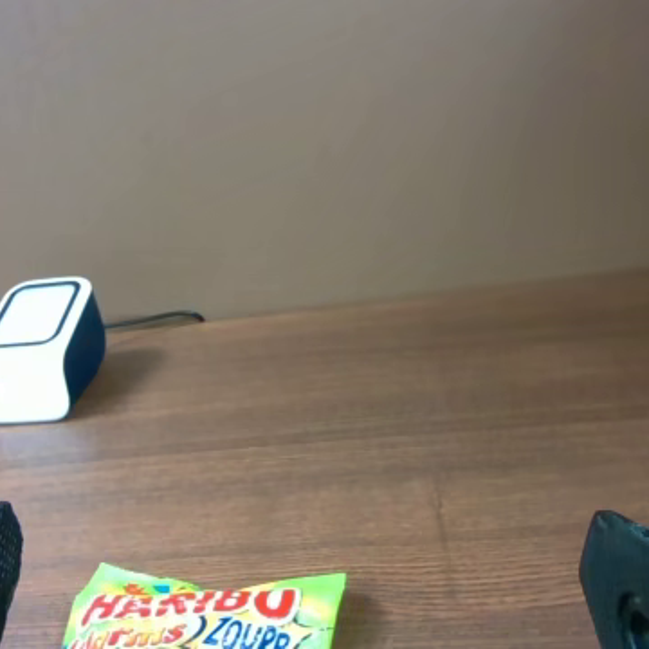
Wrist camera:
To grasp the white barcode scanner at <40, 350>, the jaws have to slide left.
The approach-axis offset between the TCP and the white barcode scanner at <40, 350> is 35.5 centimetres.
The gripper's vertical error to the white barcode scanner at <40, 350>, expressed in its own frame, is 15.0 centimetres down.
